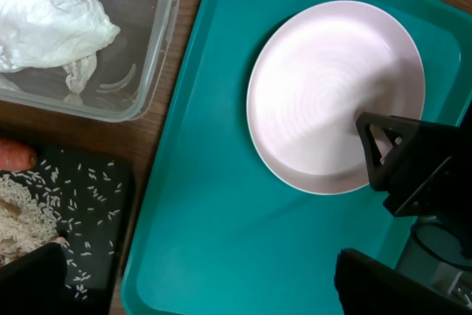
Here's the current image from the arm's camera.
Where does the white tissue wad sit relative to the end effector, in its frame, along all three axes? Answer in a sentence.
Answer: For the tool tip to get to the white tissue wad, move it 147 mm to the left, 62 mm up and 167 mm forward.
What is the Euclidean distance from the gripper fingertips to the carrot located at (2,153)? Answer in a sentence.
Answer: The distance from the fingertips to the carrot is 231 mm.
